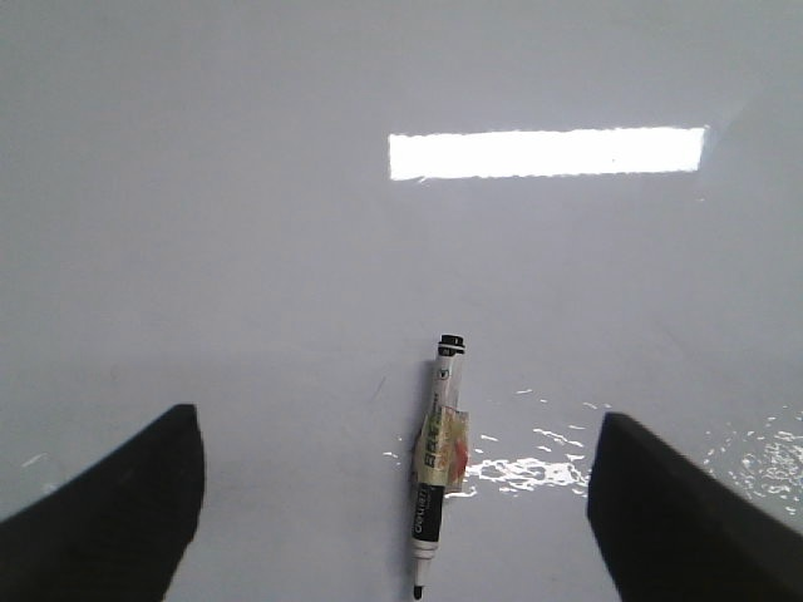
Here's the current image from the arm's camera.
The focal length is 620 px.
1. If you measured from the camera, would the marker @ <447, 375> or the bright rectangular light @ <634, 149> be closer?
The marker is closest.
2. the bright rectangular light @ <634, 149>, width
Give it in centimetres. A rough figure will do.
That'd be about 3cm.
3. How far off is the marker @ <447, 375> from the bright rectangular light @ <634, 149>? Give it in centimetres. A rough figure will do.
It comes to 20cm.
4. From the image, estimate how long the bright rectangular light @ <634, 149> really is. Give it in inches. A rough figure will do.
8in, roughly.
